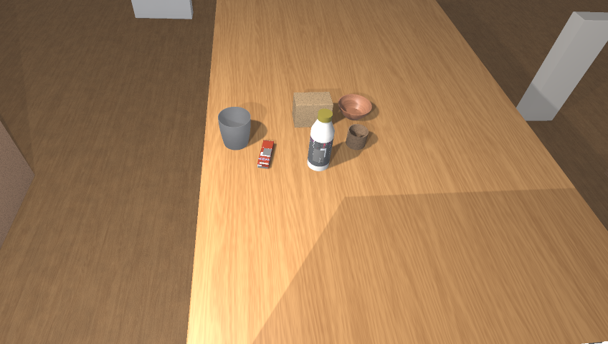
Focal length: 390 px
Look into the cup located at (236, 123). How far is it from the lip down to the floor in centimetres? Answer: About 6.7 cm
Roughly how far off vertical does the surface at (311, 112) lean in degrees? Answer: About 0°
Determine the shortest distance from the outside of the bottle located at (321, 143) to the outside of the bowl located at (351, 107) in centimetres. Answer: About 13.8 cm
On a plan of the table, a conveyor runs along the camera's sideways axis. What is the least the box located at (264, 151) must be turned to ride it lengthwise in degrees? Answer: About 84°
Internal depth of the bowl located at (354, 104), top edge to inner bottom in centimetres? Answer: About 3.0 cm
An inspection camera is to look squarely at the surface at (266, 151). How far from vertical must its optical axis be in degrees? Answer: About 0°
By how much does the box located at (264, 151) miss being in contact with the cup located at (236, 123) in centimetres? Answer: About 3.3 cm
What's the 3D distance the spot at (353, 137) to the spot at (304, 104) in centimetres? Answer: About 14.1 cm
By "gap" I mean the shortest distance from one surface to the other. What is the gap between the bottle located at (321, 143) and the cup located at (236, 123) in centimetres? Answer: About 13.9 cm
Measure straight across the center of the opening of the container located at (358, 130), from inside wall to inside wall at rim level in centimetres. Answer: About 4.3 cm
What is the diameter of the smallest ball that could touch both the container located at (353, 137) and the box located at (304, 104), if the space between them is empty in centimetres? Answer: About 5.8 cm
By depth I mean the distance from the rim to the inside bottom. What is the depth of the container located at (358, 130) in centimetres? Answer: About 3.4 cm
